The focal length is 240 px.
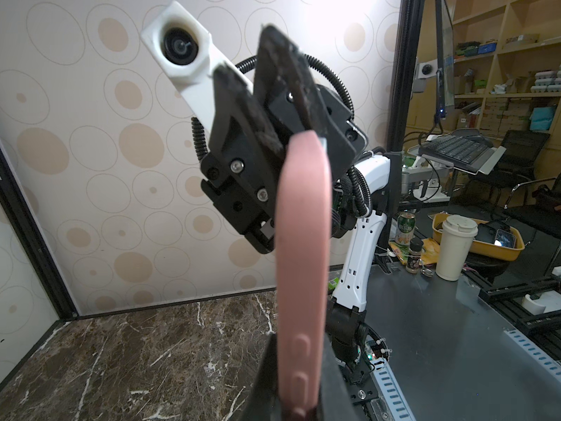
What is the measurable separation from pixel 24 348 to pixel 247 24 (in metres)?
0.937

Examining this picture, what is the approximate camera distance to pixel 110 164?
64.0cm

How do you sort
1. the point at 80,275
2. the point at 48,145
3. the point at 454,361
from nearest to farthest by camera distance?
the point at 454,361 < the point at 48,145 < the point at 80,275

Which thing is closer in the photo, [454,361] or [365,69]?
[454,361]

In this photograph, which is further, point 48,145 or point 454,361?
point 48,145

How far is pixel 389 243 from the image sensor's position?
92.0cm

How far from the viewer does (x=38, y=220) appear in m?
0.672

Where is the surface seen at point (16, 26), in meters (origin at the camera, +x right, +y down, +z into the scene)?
(-0.543, -0.357, 0.524)

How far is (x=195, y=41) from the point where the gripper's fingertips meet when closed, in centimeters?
17.1

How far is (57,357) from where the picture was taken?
60.2 centimetres

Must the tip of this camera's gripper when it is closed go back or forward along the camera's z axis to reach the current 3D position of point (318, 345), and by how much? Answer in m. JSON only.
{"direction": "back", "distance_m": 0.035}

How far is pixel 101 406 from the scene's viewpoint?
497 mm

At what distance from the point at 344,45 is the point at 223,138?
24.93 inches

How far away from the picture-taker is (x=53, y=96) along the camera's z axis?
0.575 m

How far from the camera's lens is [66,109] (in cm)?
58.6

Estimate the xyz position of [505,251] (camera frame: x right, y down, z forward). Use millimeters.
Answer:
(969, 164, 951)

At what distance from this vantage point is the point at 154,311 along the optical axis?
712 mm

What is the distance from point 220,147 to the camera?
129mm

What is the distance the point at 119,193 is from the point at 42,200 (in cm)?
18.6

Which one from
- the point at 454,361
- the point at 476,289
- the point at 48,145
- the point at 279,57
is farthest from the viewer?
the point at 476,289

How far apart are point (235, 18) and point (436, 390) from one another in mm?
877

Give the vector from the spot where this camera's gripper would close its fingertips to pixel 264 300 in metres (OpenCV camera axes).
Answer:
(-0.050, 0.204, 0.623)

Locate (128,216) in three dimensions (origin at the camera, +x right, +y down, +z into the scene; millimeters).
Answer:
(-427, 15, 694)

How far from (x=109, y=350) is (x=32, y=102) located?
1.876 ft

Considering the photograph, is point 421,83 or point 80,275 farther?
point 80,275

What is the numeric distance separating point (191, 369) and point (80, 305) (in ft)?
1.600

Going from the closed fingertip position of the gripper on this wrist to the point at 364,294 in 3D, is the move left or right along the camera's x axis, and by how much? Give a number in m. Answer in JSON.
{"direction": "right", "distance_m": 0.166}
